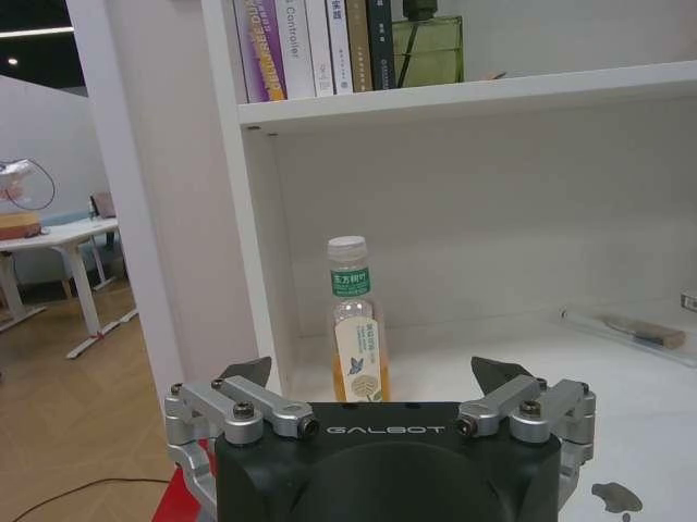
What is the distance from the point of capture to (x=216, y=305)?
71.5cm

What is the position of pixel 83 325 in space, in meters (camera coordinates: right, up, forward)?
(-1.884, -0.415, 3.019)

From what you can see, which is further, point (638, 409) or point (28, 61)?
point (28, 61)

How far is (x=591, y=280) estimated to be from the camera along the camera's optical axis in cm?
71.8

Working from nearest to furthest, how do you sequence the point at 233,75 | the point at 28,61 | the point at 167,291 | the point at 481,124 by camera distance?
the point at 233,75 → the point at 481,124 → the point at 167,291 → the point at 28,61

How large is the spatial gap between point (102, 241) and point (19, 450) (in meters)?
2.732

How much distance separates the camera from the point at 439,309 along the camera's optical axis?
720 mm

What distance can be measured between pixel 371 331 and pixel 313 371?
205 mm

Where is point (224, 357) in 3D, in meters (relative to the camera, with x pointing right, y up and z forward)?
(-0.215, -0.156, 0.740)

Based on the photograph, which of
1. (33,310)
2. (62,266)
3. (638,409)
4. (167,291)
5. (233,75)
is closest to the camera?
(233,75)

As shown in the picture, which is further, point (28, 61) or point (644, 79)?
point (28, 61)

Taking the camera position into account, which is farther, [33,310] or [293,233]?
[33,310]

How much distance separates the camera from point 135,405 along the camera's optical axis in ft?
6.477

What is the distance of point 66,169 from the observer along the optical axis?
13.601 ft

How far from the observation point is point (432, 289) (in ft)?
2.333

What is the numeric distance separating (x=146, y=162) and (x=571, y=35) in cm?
66.2

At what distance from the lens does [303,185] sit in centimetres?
66.1

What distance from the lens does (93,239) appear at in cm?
390.1

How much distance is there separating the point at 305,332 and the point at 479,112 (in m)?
0.427

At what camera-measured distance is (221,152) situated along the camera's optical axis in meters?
0.652

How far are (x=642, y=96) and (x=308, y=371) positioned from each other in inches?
22.60

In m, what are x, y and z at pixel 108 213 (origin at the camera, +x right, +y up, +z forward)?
(-2.030, 0.452, 3.595)

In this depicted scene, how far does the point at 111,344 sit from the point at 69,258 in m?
0.585
